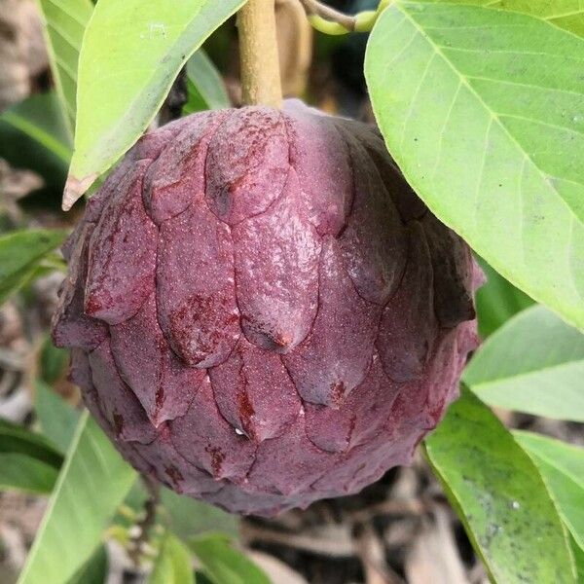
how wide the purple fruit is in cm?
9.3
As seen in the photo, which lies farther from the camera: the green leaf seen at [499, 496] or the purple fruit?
green leaf
